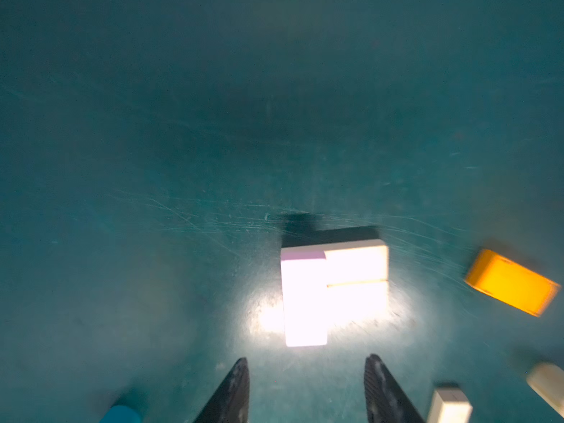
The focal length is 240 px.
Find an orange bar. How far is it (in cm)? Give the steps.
Position in the image: (496, 276)
Edge pixels: (503, 301), (521, 265)
Size in the image = sqrt((521 - 503)^2 + (301 - 265)^2) = 40 px
Actual size: about 2.9 cm
Distance = focal length * actual size / size in the image = 240 * 2.9 / 40 = 17.4 cm
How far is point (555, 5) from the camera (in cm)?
15.2
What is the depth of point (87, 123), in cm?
15.8
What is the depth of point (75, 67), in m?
0.15
